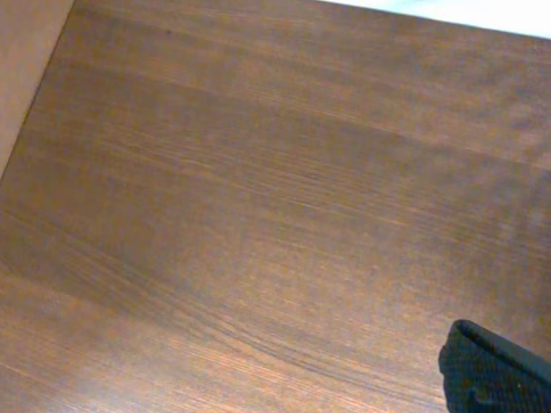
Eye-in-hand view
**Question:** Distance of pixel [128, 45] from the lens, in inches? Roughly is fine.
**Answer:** 21 inches

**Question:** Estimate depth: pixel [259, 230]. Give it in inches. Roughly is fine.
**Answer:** 19 inches

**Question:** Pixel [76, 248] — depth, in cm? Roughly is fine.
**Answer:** 48 centimeters

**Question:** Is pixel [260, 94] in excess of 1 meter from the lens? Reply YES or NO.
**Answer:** NO

